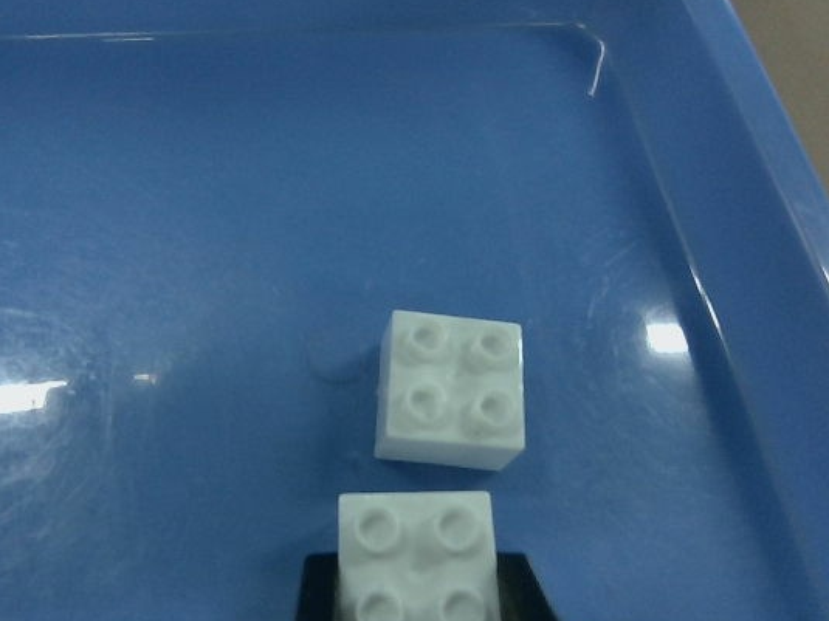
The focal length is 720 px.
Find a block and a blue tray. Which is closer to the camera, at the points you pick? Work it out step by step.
Block: at (416, 552), depth: about 14.3 cm
Blue tray: at (158, 195), depth: about 20.0 cm
Compare the depths: 14.3 < 20.0
Answer: block
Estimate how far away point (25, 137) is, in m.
0.204
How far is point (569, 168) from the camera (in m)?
0.221
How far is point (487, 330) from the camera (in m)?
0.172
